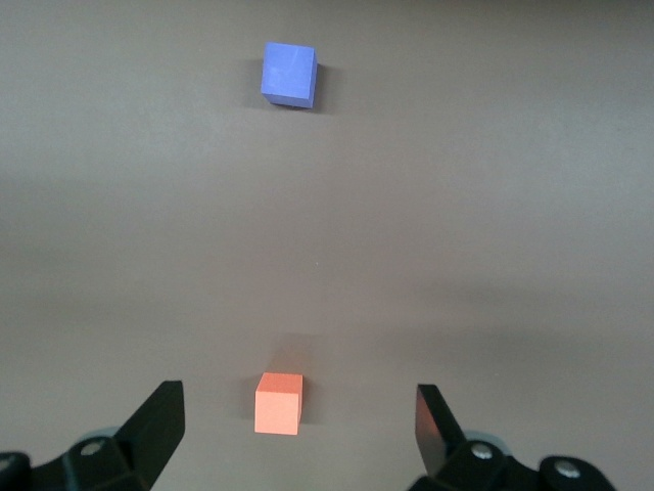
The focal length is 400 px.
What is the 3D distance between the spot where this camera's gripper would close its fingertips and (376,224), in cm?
41.7

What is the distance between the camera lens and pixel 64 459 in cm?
10.2

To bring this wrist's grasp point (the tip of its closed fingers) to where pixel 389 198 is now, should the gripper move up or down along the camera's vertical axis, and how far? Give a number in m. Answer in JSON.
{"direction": "up", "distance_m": 0.127}

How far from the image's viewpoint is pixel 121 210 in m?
0.57

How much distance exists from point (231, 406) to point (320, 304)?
0.713 feet

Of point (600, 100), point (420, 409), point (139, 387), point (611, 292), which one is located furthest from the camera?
point (139, 387)

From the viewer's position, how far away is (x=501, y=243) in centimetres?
56.3

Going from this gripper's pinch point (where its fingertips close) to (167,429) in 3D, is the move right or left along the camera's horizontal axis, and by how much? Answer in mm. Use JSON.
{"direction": "left", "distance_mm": 45}

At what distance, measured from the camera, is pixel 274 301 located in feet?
1.92

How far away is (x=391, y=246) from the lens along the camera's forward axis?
56.8cm

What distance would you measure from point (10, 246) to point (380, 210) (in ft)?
1.79

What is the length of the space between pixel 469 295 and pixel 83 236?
0.57 m

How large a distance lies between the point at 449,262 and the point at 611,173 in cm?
25.4

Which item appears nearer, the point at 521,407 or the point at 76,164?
the point at 76,164

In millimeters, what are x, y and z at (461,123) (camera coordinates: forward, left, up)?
(538, -180, 169)

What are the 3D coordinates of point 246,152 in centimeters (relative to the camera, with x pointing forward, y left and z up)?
(55.2, 11.6, 13.1)

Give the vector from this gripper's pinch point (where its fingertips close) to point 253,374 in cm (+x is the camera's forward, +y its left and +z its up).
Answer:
(44.0, 10.5, -13.6)

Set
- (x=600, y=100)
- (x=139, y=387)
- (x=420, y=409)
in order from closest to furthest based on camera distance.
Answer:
(x=420, y=409), (x=600, y=100), (x=139, y=387)

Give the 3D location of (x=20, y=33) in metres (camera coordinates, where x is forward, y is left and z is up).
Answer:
(0.533, 0.418, 0.289)

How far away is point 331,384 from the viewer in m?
0.60

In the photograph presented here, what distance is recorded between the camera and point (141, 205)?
56.6 centimetres

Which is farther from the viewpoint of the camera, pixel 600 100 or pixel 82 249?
pixel 82 249

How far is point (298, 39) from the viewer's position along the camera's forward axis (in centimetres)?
52.7

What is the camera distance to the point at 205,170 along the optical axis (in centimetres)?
55.7

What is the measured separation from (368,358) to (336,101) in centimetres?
37.3

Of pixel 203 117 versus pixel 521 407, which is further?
pixel 521 407

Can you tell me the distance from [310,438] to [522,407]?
1.089 feet
